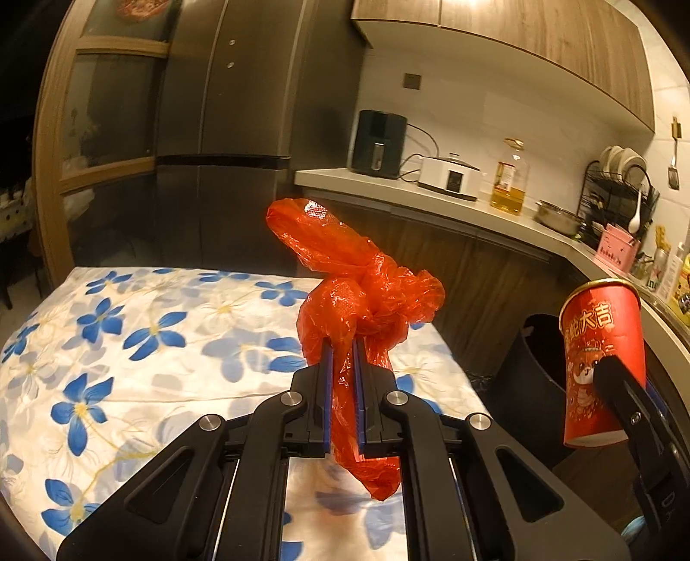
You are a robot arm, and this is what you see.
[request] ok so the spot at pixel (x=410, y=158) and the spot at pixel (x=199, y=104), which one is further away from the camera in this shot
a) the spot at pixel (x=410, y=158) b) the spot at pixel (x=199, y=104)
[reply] a)
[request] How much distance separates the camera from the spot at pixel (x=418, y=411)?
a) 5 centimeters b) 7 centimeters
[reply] b)
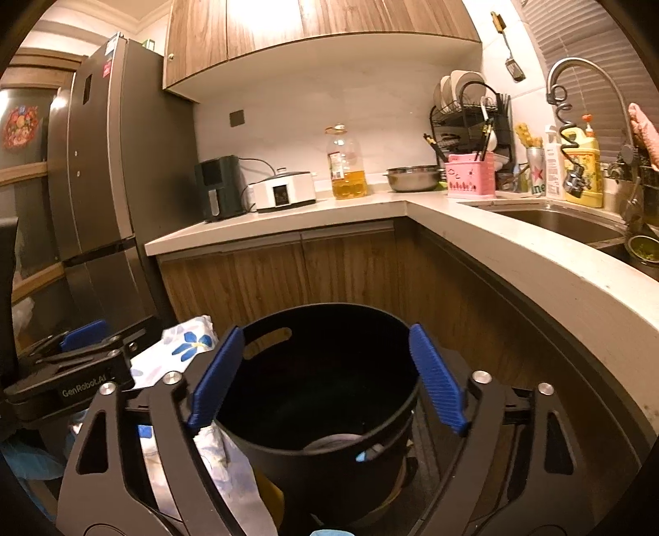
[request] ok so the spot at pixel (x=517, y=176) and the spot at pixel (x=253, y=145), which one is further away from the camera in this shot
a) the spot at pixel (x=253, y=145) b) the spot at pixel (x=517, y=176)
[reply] a)
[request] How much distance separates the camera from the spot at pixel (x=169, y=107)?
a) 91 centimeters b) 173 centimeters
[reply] a)
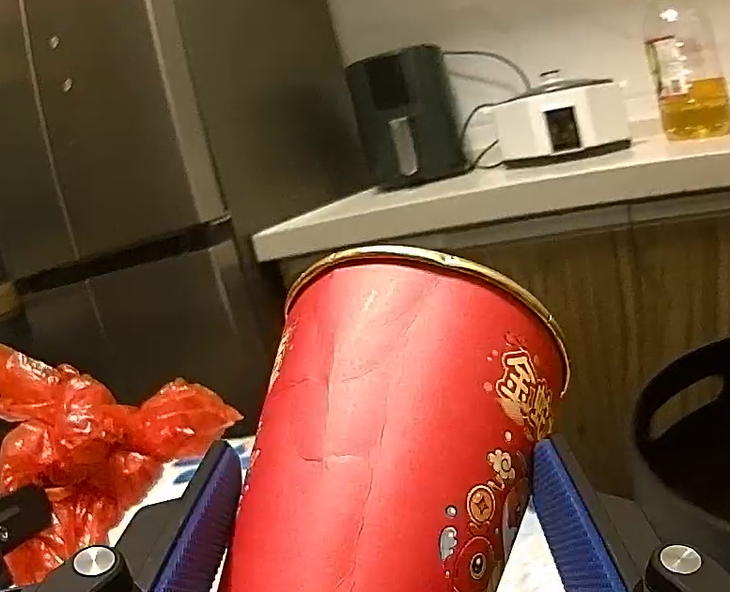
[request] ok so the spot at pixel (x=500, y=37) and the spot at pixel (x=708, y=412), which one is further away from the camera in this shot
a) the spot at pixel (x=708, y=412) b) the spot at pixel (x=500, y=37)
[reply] b)
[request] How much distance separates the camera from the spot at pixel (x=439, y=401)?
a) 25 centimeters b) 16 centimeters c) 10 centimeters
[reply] c)
